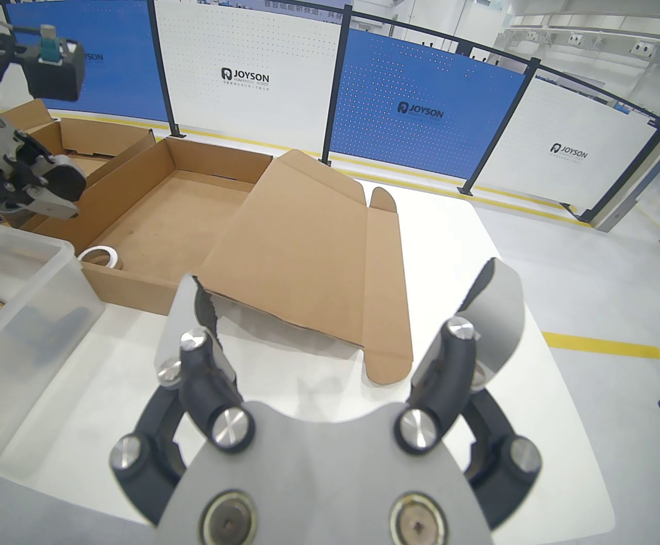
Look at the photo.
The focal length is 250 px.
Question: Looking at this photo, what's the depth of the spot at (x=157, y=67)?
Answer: 1941 millimetres

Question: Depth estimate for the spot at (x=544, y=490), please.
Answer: 217 millimetres

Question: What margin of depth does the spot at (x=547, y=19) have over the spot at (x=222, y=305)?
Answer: 1574 millimetres

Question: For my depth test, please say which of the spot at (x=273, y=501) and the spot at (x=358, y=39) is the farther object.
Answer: the spot at (x=358, y=39)

